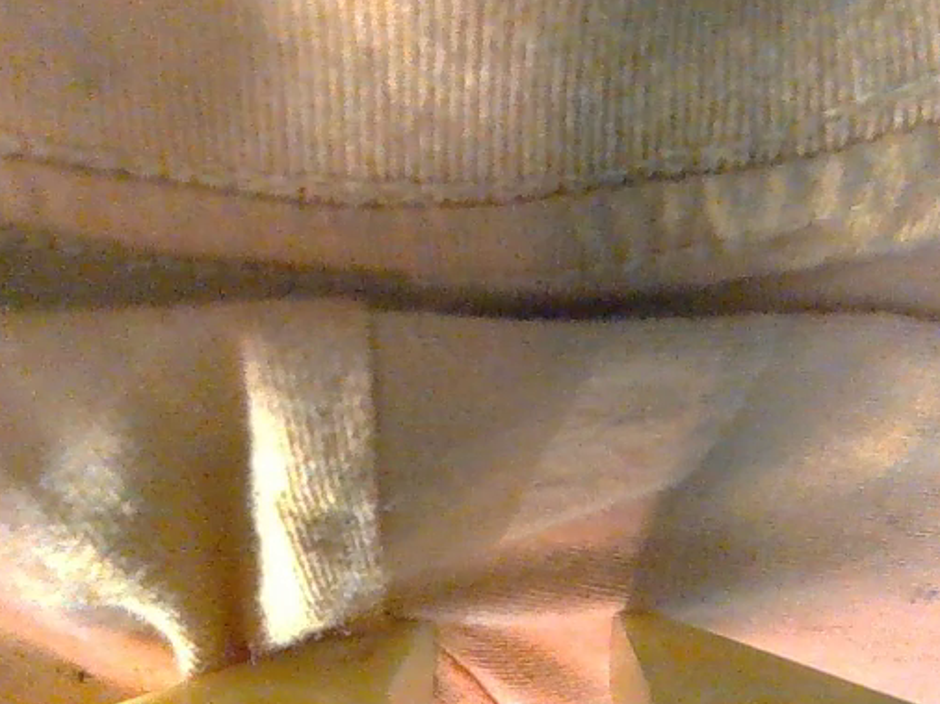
Prompt: What is the Euclidean distance from the gripper fingertips to the cloth near (240, 182) in meters? Use a full sentence.
Response: The Euclidean distance from the gripper fingertips to the cloth near (240, 182) is 0.065 m.

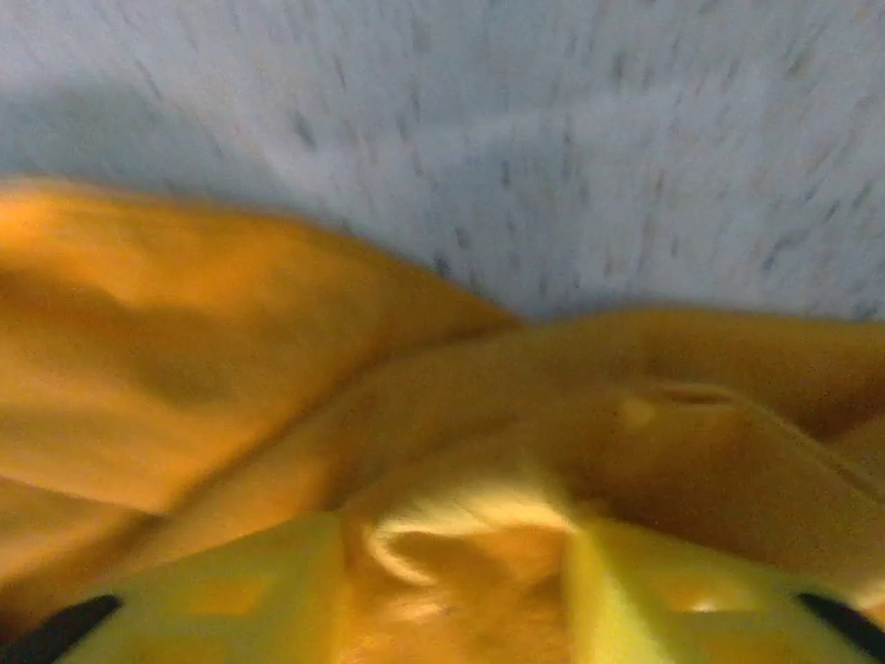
Prompt: What is the Euclidean distance from the gripper fingertips to the cloth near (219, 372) in meters? Use a full sentence.
Response: The Euclidean distance from the gripper fingertips to the cloth is 0.056 m.

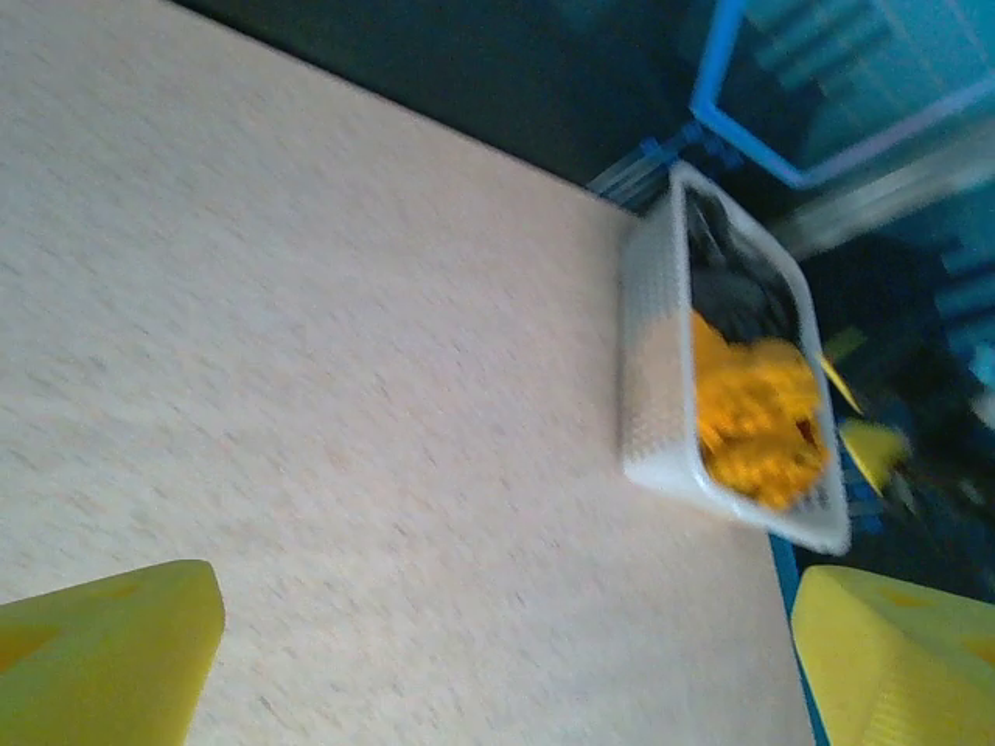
Prompt: What is the Euclidean distance from the gripper fingertips to the basket near (661, 457) in meters? Use a full sentence.
Response: The Euclidean distance from the gripper fingertips to the basket near (661, 457) is 0.424 m.

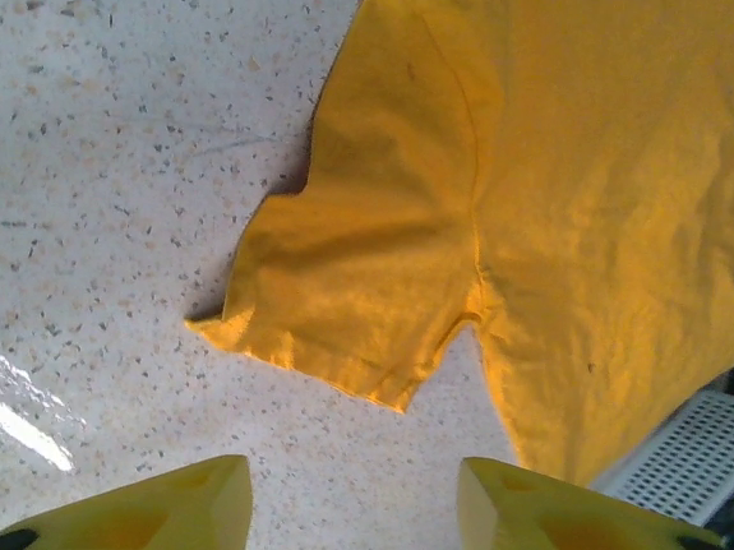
Prompt: What is the Euclidean distance from the gripper fingertips to the yellow cloth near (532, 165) in meters? Use a full sentence.
Response: The Euclidean distance from the gripper fingertips to the yellow cloth is 0.249 m.

